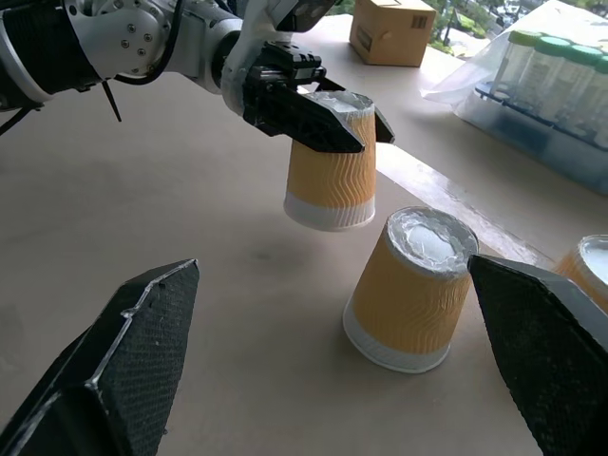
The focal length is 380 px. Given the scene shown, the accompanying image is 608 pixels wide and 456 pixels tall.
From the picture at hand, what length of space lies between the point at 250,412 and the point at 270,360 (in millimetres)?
34

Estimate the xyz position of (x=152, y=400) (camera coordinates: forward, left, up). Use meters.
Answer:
(0.071, 0.028, -0.033)

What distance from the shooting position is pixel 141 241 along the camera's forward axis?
0.305 m

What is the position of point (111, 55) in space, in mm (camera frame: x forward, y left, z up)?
(276, 141, 131)

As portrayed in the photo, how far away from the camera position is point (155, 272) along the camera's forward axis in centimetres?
8.2

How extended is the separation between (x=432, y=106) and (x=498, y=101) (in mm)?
92

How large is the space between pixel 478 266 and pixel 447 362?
0.570 ft

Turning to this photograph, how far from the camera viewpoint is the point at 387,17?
0.590 m

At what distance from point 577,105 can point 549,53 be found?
0.066 meters

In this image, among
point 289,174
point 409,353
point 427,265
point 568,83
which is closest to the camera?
point 427,265

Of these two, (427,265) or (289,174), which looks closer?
(427,265)

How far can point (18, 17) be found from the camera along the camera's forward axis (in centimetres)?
24.9

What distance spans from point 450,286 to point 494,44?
0.399 metres

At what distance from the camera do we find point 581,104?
15.97 inches

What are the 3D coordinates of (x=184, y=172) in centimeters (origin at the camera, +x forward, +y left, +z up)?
(37.6, 11.6, 5.8)

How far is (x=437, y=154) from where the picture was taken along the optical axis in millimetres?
447

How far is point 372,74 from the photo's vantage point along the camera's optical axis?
0.608 meters

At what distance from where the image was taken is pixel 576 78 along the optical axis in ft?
1.317

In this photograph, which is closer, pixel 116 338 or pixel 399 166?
pixel 116 338

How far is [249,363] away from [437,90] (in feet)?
1.481

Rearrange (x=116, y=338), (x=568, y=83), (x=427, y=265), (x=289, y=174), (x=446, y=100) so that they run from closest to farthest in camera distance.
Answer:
(x=116, y=338), (x=427, y=265), (x=289, y=174), (x=568, y=83), (x=446, y=100)

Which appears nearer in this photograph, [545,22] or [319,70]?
[319,70]

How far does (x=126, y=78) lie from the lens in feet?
1.001
